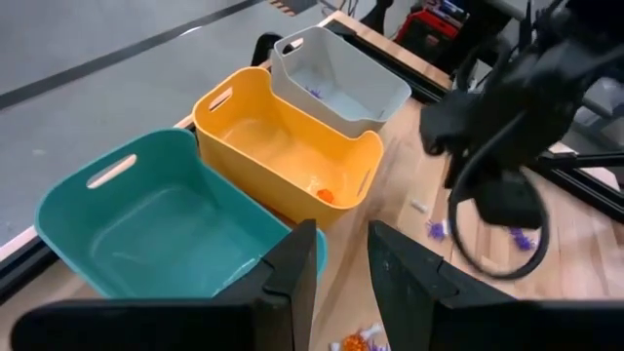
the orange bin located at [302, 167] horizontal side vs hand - Left
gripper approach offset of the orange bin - 0.31 m
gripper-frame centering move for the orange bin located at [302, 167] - Left: 0.03 m, down: 0.08 m
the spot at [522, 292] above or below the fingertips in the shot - Below
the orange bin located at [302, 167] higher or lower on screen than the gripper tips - Higher
